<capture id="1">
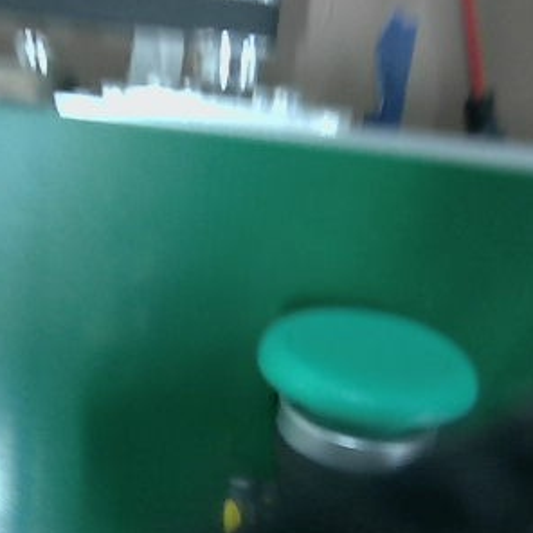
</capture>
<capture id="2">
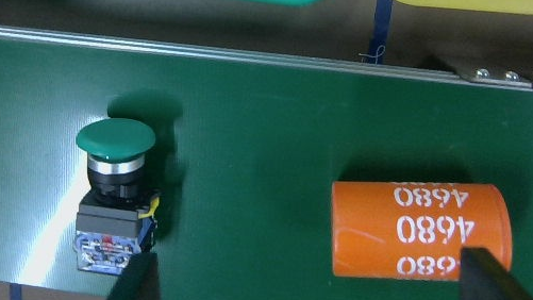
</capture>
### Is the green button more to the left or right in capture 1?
Right.

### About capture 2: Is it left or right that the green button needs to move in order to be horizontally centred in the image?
Right.

